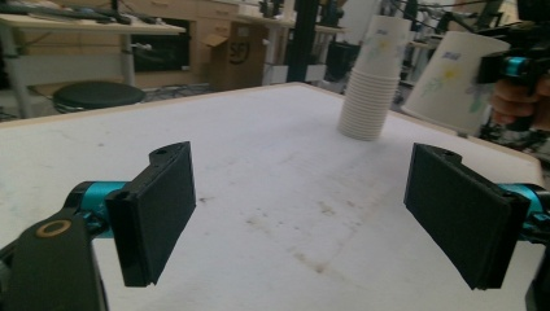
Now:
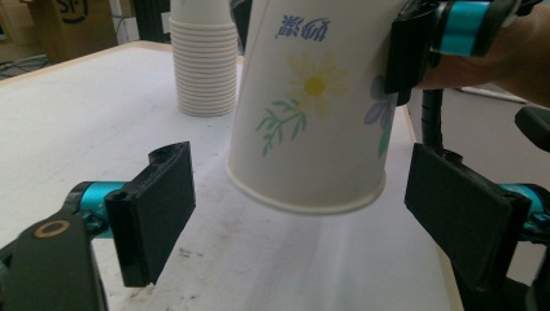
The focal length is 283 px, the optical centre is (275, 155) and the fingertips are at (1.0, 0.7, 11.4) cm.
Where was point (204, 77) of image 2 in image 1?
[367, 110]
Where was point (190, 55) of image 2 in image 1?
[362, 94]
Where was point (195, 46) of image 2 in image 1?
[368, 88]
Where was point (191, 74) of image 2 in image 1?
[358, 107]
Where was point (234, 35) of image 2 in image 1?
[396, 86]
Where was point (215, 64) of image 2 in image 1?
[377, 103]
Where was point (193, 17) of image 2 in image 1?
[373, 70]
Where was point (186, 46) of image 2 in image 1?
[361, 88]
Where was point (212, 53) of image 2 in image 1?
[377, 95]
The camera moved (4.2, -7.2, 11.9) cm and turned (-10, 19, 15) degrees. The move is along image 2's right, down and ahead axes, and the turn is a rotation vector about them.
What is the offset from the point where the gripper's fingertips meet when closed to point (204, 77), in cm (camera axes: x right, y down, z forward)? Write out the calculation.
Match in image 1: (367, 110)
Lens distortion: small
With the camera's turn undone = (367, 110) rotated by (10, -19, -15) degrees = (252, 50)
Shift in x = 252 - 204 = 48 px
Pixels from centre = 252 - 275 = -23 px
Depth = (focal length × move right - pixels from centre × move ahead) / shift = (283 × 4.2 - (-23) × 11.9) / 48 = (1188.6 - (-273.7)) / 48 = 1462.3 / 48 = 30.5 cm
Right of the camera = (x - centre x) × depth / focal length = (204 - 275) × 30.5 / 283 = -7.7 cm
Down from the camera = (y - centre y) × depth / focal length = (77 - 155) × 30.5 / 283 = -8.4 cm
Offset = (right, down, depth) - fingertips = (-7.7, -8.4, 30.5) - (1.0, 0.7, 11.4) = (-8.7, -9.1, 19.1) cm
If I closed now, would that point be between the fingertips? no
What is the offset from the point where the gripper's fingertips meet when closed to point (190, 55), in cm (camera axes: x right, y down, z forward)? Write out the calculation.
Match in image 1: (362, 94)
Lens distortion: small
With the camera's turn undone = (362, 94) rotated by (10, -19, -15) degrees = (243, 34)
Shift in x = 243 - 190 = 53 px
Pixels from centre = 243 - 275 = -32 px
Depth = (focal length × move right - pixels from centre × move ahead) / shift = (283 × 4.2 - (-32) × 11.9) / 53 = (1188.6 - (-380.8)) / 53 = 1569.4 / 53 = 29.6 cm
Right of the camera ≈ -9.0 cm
Down from the camera ≈ -10.6 cm
Offset = (right, down, depth) - fingertips = (-9.0, -10.6, 29.6) - (1.0, 0.7, 11.4) = (-10.0, -11.3, 18.2) cm
If I closed now, would that point be between the fingertips? no
